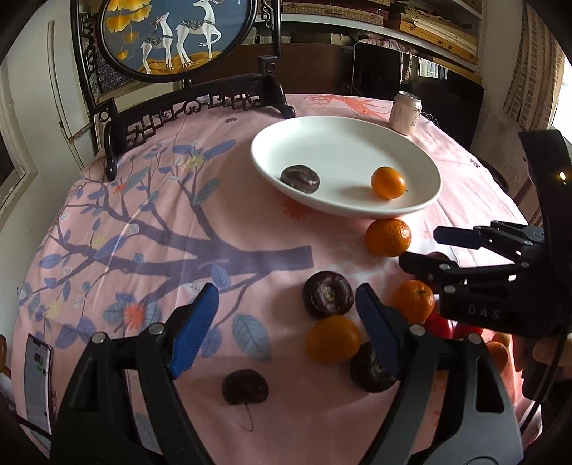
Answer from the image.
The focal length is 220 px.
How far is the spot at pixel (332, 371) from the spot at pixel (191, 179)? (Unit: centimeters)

Estimated: 27.6 centimeters.

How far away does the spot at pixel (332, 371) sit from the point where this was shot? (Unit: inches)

Estimated at 5.3 inches.

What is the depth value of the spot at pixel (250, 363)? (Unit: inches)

Somewhere near 5.5 inches.

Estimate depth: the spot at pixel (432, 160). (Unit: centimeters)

That's 25.7 centimeters.

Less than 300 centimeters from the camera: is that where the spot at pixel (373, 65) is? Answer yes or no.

yes

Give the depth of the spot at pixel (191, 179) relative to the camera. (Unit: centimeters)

27.6 centimeters or so.

